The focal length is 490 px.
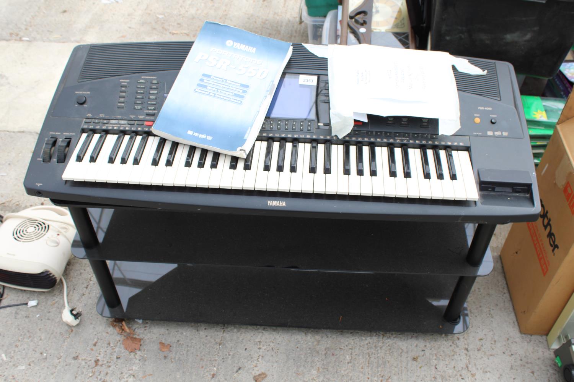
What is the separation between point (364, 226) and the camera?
5.49 feet

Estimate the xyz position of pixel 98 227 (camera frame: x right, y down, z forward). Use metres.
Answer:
(-0.64, 0.12, 1.66)

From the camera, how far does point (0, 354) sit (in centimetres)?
177

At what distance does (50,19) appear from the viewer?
131 inches

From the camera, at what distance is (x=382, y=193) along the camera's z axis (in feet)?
4.18

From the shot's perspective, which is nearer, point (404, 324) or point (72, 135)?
point (72, 135)

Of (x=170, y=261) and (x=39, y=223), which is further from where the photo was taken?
(x=39, y=223)

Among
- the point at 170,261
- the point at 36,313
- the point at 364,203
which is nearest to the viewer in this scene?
the point at 364,203

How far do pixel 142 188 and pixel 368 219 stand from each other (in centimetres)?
64

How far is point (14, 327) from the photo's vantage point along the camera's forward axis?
184cm

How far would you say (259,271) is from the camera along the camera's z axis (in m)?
2.02

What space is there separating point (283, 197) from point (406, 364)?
0.87 m

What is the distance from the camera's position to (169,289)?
1.93 m

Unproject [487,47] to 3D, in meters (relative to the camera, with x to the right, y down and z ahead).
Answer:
(0.85, -0.61, 2.08)

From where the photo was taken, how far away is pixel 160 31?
324 centimetres

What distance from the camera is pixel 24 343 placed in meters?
1.80

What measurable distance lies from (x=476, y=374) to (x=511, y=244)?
0.55 m

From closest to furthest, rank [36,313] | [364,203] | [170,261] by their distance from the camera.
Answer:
1. [364,203]
2. [170,261]
3. [36,313]

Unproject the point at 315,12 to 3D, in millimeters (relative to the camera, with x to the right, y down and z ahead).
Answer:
(157, -1000, 2744)

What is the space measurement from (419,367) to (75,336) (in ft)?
4.13

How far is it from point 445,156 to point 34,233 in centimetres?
158

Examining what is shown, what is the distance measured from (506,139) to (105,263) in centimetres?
134

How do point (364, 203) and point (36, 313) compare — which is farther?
point (36, 313)
